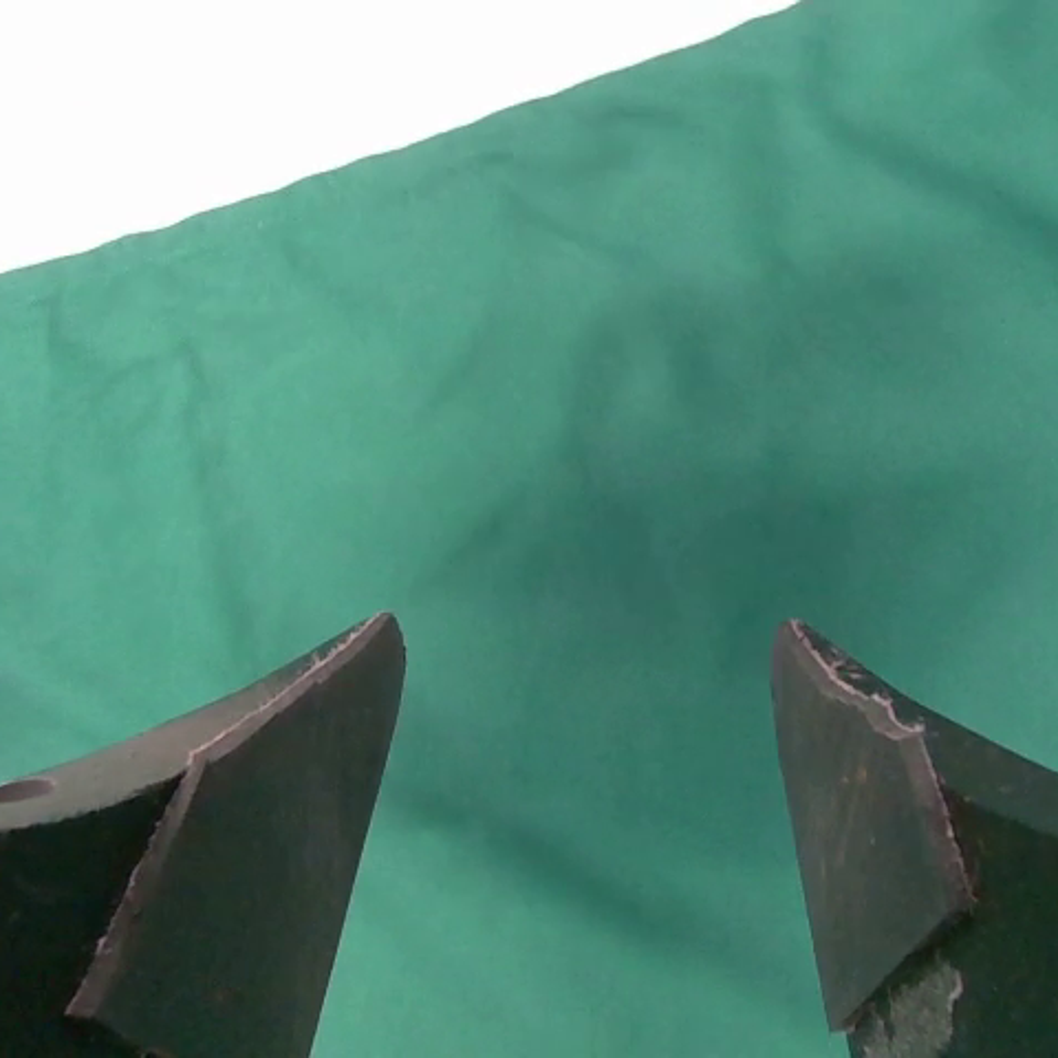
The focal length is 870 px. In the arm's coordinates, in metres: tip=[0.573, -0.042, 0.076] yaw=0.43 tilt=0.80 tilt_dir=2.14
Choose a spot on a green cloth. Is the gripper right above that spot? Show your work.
Green cloth: pixel (887, 320)
Where the gripper would land: (622, 593)
Offset right in the picture ≈ 0.056 m
Offset up in the picture ≈ 0.060 m
Picture right, in the arm's axes = (cos(yaw), sin(yaw)) = (cos(0.43), sin(0.43)) = (0.909, 0.417)
Picture up, in the arm's axes = (-sin(yaw), cos(yaw)) = (-0.417, 0.909)
Move = offset right · picture right + offset up · picture up = 0.056 · (0.909, 0.417) + 0.060 · (-0.417, 0.909) = (0.026, 0.078) m
New position = tip + move = (0.573, -0.042) + (0.026, 0.078) = (0.599, 0.036) m
Length of the move = √(0.026² + 0.078²) = 0.082 m
Lined up (within 0.02 m)? 0.082 ≥ 0.02, so no
